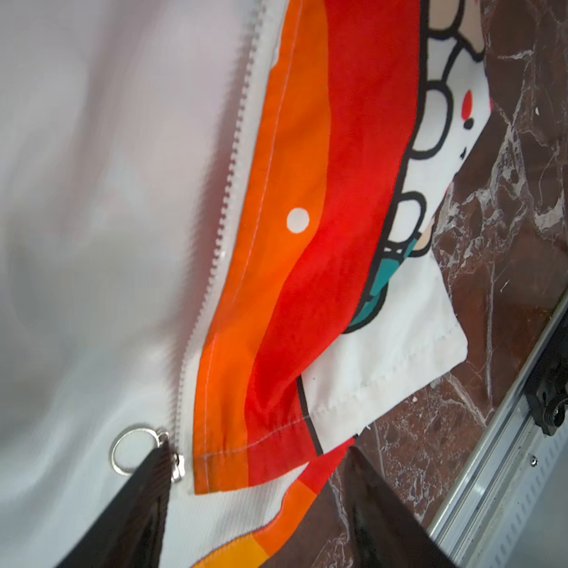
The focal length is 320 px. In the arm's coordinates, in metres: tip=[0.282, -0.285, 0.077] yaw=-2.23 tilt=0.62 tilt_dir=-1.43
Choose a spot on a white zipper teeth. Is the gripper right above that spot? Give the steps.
White zipper teeth: at (232, 204)
Going straight down, the gripper lands at: (192, 396)
Error right in the picture ~ 0.003 m
Error up in the picture ~ 0.076 m
Picture right, in the arm's axes = (cos(yaw), sin(yaw)) = (cos(-2.23), sin(-2.23)) = (-0.612, -0.790)
Picture up, in the arm's axes = (-sin(yaw), cos(yaw)) = (0.790, -0.612)
Move = error right * picture right + error up * picture up = 0.003 * (-0.612, -0.790) + 0.076 * (0.790, -0.612) = (0.058, -0.049) m
Goal = tip + move = (0.282, -0.285) + (0.058, -0.049) = (0.340, -0.334) m
Distance to move = sqrt(0.058**2 + (-0.049)**2) = 0.076 m
Lined up (within 0.02 m)? 0.076 >= 0.02, so no
